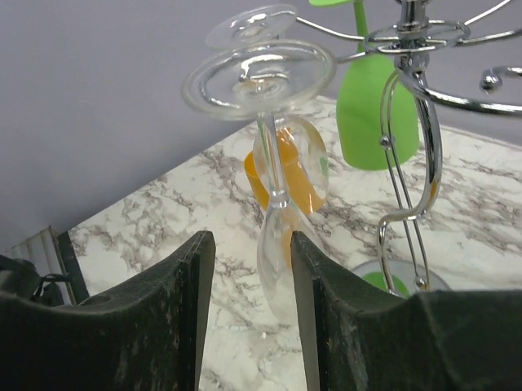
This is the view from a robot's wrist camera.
how much further forward from the gripper tips to the stem at [361, 24]
I need it in inches. Just the number.
7.6

Relative to my gripper, is the stem at [361, 24] on the left or the right?
right

